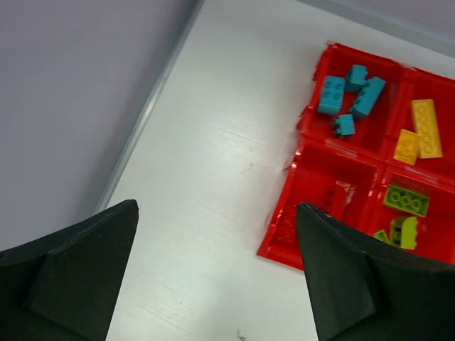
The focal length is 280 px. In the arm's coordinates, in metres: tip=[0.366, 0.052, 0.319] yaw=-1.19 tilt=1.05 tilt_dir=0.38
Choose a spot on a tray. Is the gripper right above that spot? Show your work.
Tray: at (274, 245)
Going straight down, the gripper lands at: (222, 217)
Gap right in the picture ≈ 0.077 m
Gap up in the picture ≈ -0.042 m
Picture right, in the arm's axes = (cos(yaw), sin(yaw)) = (cos(-1.19), sin(-1.19)) = (0.372, -0.928)
Picture up, in the arm's axes = (-sin(yaw), cos(yaw)) = (0.928, 0.372)
Move = gap right * picture right + gap up * picture up = 0.077 * (0.372, -0.928) + (-0.042) * (0.928, 0.372) = (-0.010, -0.087) m
Goal = tip + move = (0.366, 0.052) + (-0.010, -0.087) = (0.356, -0.035) m
Distance to move = sqrt((-0.010)^2 + (-0.087)^2) = 0.088 m
Lined up (within 0.02 m)? 0.088 >= 0.02, so no
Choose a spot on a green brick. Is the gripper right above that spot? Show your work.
Green brick: at (405, 200)
Going straight down, the gripper lands at: (222, 217)
Gap right in the picture ≈ 0.279 m
Gap up in the picture ≈ 0.025 m
Picture right, in the arm's axes = (cos(yaw), sin(yaw)) = (cos(-1.19), sin(-1.19)) = (0.372, -0.928)
Picture up, in the arm's axes = (-sin(yaw), cos(yaw)) = (0.928, 0.372)
Move = gap right * picture right + gap up * picture up = 0.279 * (0.372, -0.928) + 0.025 * (0.928, 0.372) = (0.127, -0.250) m
Goal = tip + move = (0.366, 0.052) + (0.127, -0.250) = (0.493, -0.198) m
Distance to move = sqrt(0.127^2 + (-0.250)^2) = 0.280 m
Lined up (within 0.02 m)? 0.280 >= 0.02, so no
